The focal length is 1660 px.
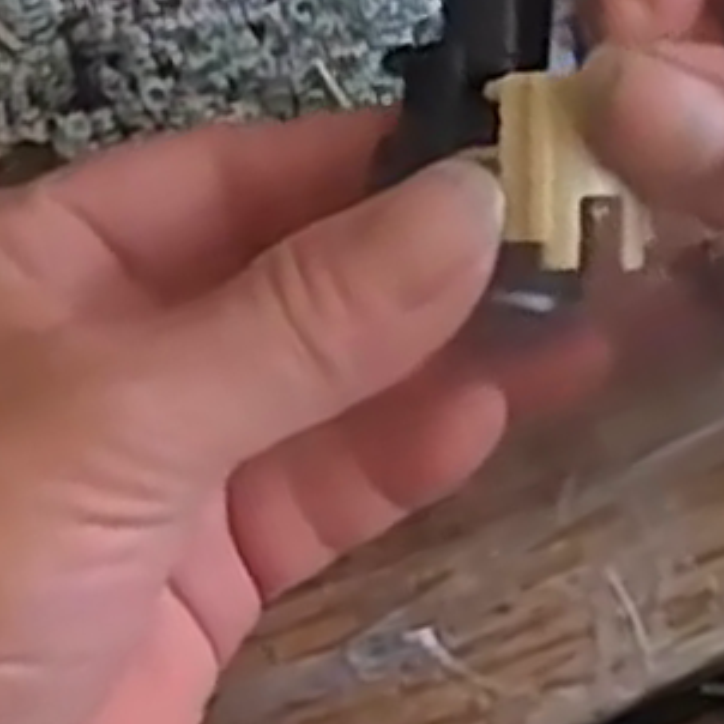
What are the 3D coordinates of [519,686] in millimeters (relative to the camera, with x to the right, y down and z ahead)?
(23, 48, 258)

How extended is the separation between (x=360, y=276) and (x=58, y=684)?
5.4cm

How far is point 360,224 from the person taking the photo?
0.600 ft

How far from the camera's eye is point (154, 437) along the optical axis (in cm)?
17.7

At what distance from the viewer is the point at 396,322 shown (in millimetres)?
183

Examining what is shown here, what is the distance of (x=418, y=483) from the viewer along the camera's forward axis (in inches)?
8.30

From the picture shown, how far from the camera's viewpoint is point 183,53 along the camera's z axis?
0.868ft

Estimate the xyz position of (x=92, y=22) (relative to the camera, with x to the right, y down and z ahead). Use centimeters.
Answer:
(-4.4, -5.5, 26.6)

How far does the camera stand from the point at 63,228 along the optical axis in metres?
0.203

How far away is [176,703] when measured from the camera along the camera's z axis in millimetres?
207

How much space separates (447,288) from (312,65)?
9.4 cm

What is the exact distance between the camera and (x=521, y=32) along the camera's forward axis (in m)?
0.200

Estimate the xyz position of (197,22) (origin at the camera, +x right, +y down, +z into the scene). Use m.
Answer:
(-0.027, -0.055, 0.267)

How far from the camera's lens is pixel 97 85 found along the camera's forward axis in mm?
264

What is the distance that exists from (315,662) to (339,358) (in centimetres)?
8.8

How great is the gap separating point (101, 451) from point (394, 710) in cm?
9.8

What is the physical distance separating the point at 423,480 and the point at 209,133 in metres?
0.051
